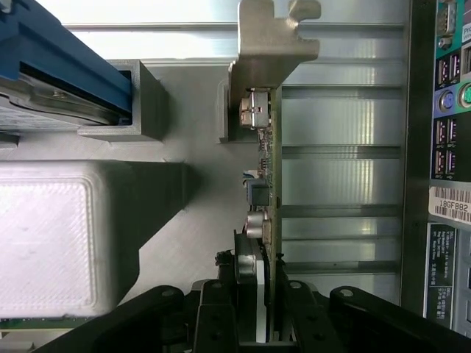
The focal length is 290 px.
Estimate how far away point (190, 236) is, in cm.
19.3
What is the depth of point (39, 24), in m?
0.077
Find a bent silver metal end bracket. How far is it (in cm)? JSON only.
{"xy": [272, 49], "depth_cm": 6.7}
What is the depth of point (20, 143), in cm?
18.6
